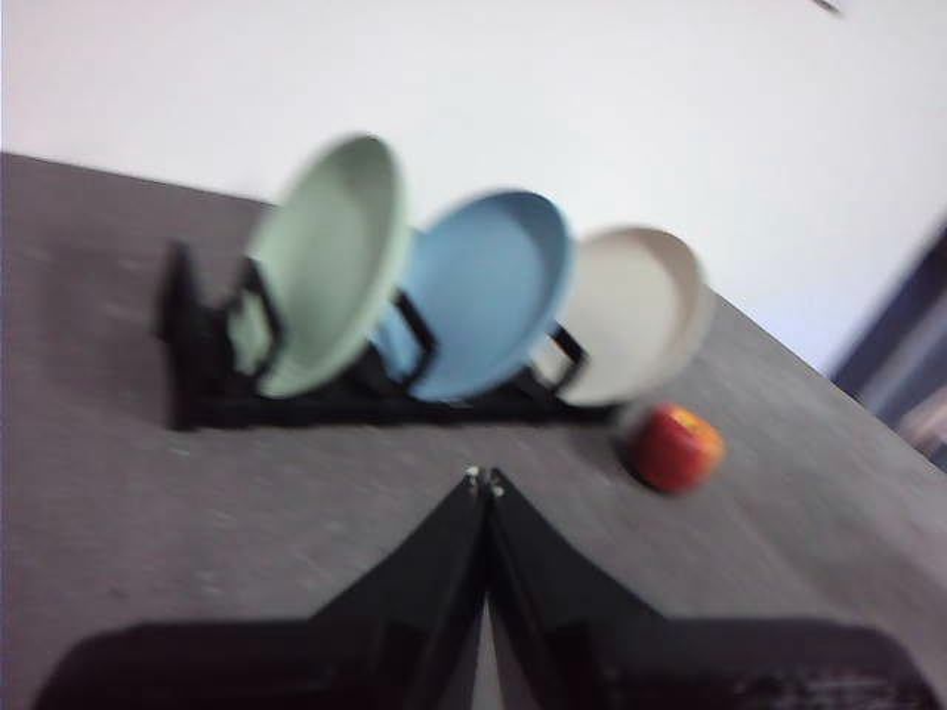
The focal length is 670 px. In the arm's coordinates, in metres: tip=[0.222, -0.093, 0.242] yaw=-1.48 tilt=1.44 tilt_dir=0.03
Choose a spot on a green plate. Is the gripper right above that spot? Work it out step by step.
Green plate: pixel (330, 250)
Where the gripper would land: below the picture
Error right in the picture ~ -0.074 m
Error up in the picture ~ 0.366 m
Picture right, in the arm's axes = (cos(yaw), sin(yaw)) = (cos(-1.48), sin(-1.48)) = (0.091, -0.996)
Picture up, in the arm's axes = (-sin(yaw), cos(yaw)) = (0.996, 0.091)
Move = error right * picture right + error up * picture up = -0.074 * (0.091, -0.996) + 0.366 * (0.996, 0.091) = (0.358, 0.107) m
Goal = tip + move = (0.222, -0.093) + (0.358, 0.107) = (0.580, 0.014) m
Length of the move = sqrt(0.358**2 + 0.107**2) = 0.374 m
Lined up (within 0.02 m)? 0.374 >= 0.02, so no
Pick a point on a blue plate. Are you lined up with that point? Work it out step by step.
Blue plate: pixel (491, 266)
Where the gripper would land: below the picture
Error right in the picture ~ 0.047 m
Error up in the picture ~ 0.407 m
Picture right, in the arm's axes = (cos(yaw), sin(yaw)) = (cos(-1.48), sin(-1.48)) = (0.091, -0.996)
Picture up, in the arm's axes = (-sin(yaw), cos(yaw)) = (0.996, 0.091)
Move = error right * picture right + error up * picture up = 0.047 * (0.091, -0.996) + 0.407 * (0.996, 0.091) = (0.410, -0.010) m
Goal = tip + move = (0.222, -0.093) + (0.410, -0.010) = (0.632, -0.103) m
Length of the move = sqrt(0.410**2 + (-0.010)**2) = 0.410 m
Lined up (within 0.02 m)? 0.410 >= 0.02, so no
